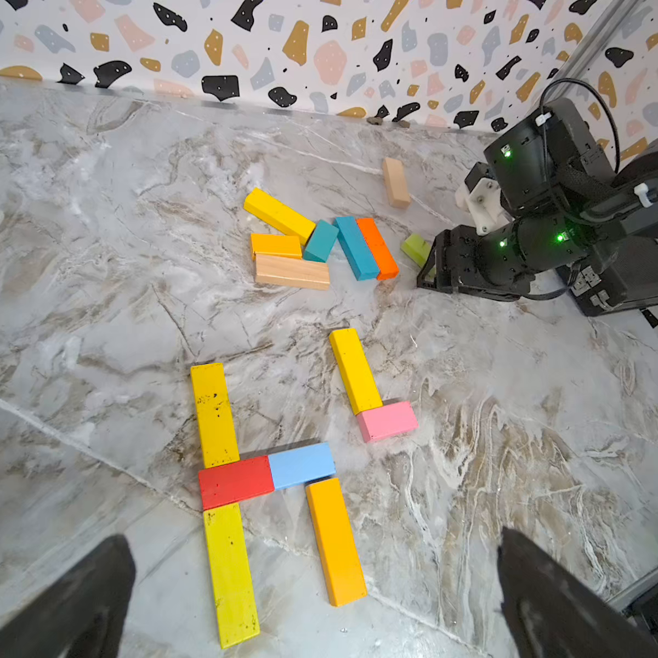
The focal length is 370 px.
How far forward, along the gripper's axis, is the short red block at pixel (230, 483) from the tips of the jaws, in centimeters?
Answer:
Approx. 16.5 centimeters.
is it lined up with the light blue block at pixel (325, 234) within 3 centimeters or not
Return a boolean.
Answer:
true
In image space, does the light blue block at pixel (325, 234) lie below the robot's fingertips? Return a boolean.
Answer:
False.
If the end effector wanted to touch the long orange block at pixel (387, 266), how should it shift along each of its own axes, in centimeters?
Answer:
You'd move 9.8 centimeters right, 4.7 centimeters down and 41.1 centimeters forward.
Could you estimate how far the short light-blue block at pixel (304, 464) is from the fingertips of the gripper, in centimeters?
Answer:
24.7 centimeters.
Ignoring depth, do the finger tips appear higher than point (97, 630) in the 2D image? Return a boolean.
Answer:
True.
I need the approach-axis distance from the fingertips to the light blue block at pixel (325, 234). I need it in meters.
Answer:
0.418 meters along the approach axis.
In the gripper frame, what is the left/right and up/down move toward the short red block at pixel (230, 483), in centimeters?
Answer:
To line the gripper up with the short red block at pixel (230, 483) in its own frame, it should move 7.0 centimeters left and 15.1 centimeters down.
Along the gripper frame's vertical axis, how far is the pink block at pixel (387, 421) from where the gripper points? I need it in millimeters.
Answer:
The up/down move of the end effector in its own frame that lines it up with the pink block at pixel (387, 421) is 153 millimeters down.
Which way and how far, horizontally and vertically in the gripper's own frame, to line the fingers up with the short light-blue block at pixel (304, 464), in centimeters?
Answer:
Move 0.9 centimeters left and 15.7 centimeters down.
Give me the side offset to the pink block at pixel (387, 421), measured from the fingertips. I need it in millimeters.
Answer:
77 millimeters right, approximately.
